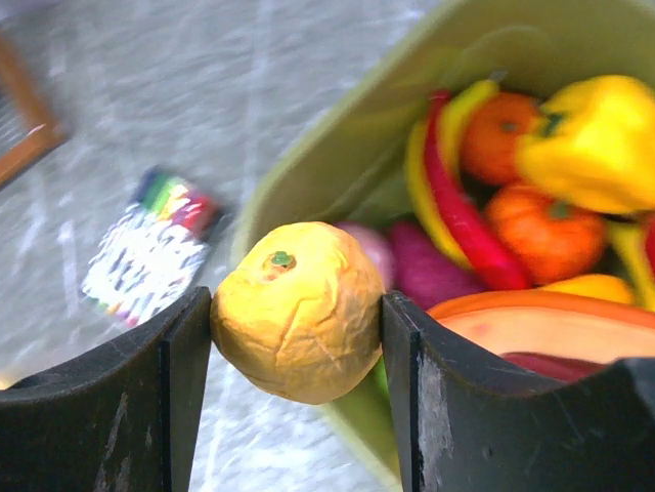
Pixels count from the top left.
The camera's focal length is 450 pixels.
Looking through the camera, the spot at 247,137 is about 443 millimetres away.
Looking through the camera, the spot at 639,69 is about 261 millimetres away.
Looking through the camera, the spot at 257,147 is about 439 millimetres away.
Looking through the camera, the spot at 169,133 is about 457 millimetres away.
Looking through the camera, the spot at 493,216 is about 328 millimetres away.
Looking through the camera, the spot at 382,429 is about 262 millimetres away.
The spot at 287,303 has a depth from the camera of 124 millimetres.
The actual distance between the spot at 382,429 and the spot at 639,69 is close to 259 millimetres.
